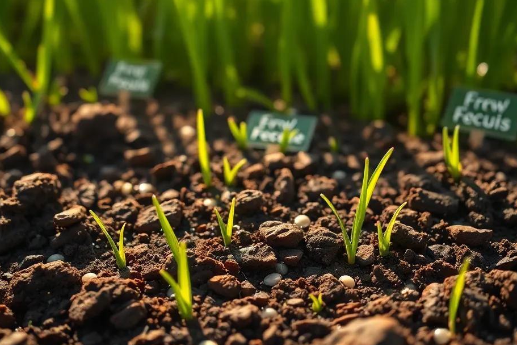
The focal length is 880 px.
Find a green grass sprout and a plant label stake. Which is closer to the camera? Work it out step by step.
Green grass sprout: pixel (360, 208), depth ≈ 41.4 cm
Plant label stake: pixel (486, 113), depth ≈ 50.4 cm
Compare the depths: 41.4 < 50.4
Closer to the camera: green grass sprout
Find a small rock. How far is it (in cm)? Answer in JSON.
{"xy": [469, 235], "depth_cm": 43.7}
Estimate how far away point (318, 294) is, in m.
0.407
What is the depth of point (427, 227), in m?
0.446
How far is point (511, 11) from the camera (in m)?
0.502
